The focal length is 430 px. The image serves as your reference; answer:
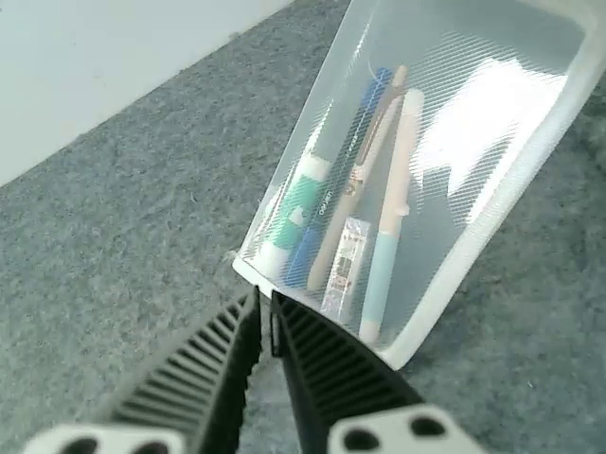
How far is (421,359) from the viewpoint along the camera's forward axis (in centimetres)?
24.5

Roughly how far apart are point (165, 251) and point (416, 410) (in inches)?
11.36

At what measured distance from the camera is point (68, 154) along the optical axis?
0.43 meters

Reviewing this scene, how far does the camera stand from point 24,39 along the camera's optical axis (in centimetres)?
37.9

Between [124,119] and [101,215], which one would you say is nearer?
[101,215]

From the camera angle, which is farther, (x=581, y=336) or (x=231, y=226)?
(x=231, y=226)

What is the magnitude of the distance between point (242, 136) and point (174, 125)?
78 mm

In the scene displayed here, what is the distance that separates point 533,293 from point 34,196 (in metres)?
0.43

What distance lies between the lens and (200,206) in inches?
13.80

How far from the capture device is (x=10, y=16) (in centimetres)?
36.3

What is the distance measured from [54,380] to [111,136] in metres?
0.24

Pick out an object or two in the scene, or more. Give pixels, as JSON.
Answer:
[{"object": "pouch", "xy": [473, 123]}]

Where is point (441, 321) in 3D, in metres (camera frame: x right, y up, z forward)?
(0.082, -0.055, 0.252)

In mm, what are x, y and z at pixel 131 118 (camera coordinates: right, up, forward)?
(-173, 111, 435)

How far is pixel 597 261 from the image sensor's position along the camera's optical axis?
0.809ft

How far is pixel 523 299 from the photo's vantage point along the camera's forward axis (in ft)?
0.81

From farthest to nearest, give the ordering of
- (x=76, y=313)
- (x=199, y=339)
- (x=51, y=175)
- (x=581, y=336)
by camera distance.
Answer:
(x=51, y=175) → (x=76, y=313) → (x=581, y=336) → (x=199, y=339)

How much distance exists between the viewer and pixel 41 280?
0.35m
